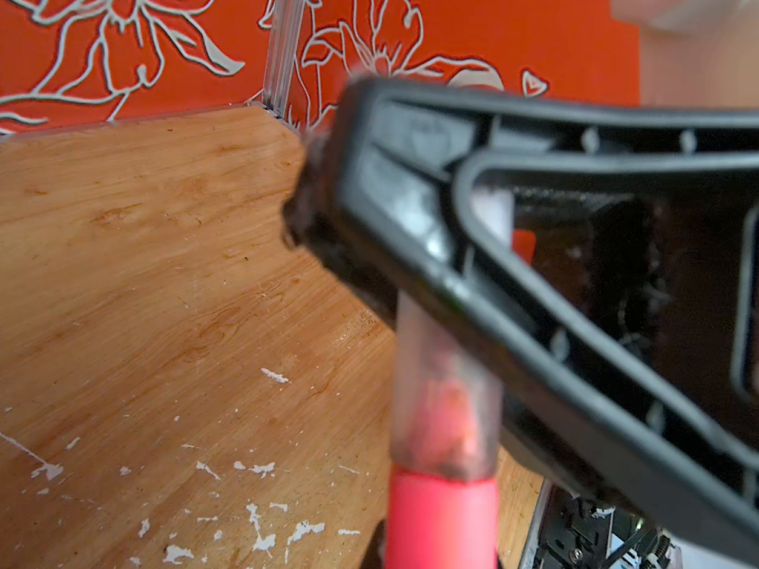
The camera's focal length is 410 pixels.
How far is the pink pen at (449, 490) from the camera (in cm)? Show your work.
Real size ≈ 1.5 cm
Opposite edges: (389, 488), (497, 492)
Size in the image = sqrt((497 - 389)^2 + (492 - 488)^2) = 108 px
Depth = focal length * real size / size in the image = 410 * 1.5 / 108 = 5.7 cm
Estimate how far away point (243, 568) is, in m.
0.300
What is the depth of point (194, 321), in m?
0.415
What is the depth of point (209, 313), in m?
0.428
